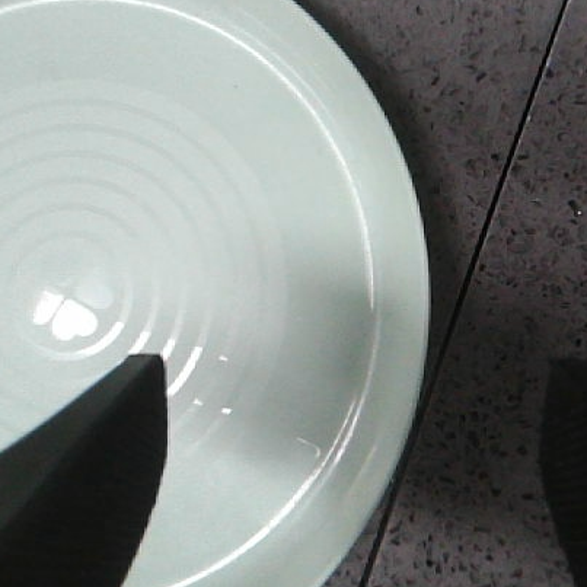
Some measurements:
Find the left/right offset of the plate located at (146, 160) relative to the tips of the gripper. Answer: 5.6 cm to the left
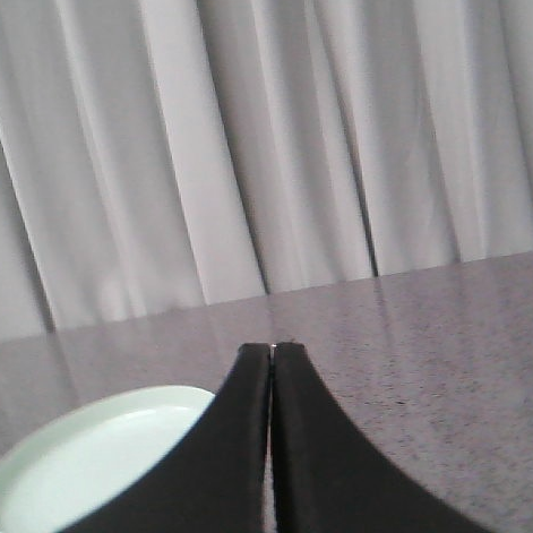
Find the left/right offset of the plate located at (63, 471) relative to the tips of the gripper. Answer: 15.8 cm to the left
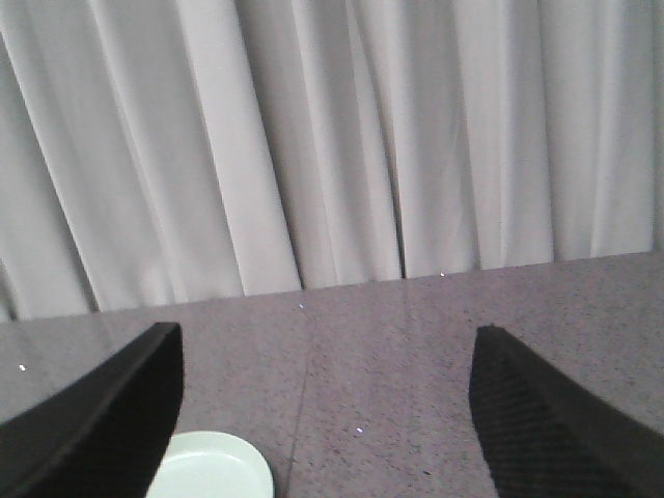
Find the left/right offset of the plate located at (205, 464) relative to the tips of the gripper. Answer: 11.7 cm to the left
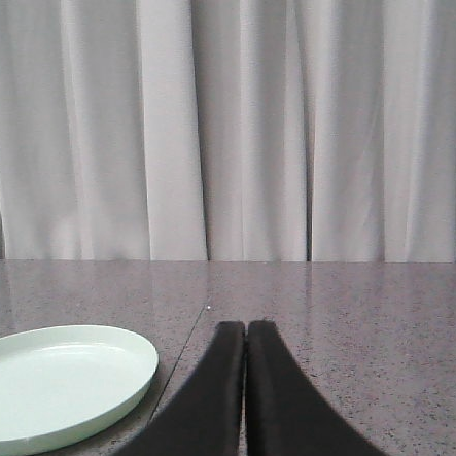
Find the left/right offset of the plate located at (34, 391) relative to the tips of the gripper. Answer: 17.2 cm to the left
